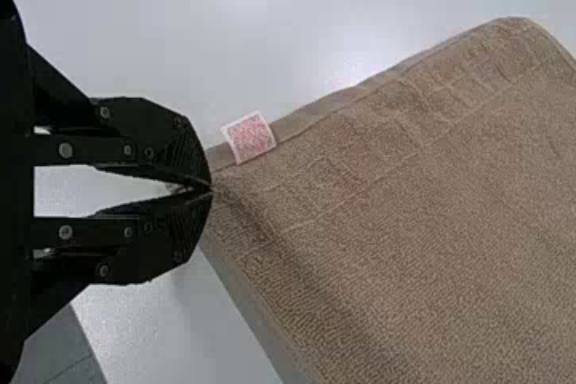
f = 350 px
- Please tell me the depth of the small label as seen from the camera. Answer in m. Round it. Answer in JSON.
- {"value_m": 0.23}
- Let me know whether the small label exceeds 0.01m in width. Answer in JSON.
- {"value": true}
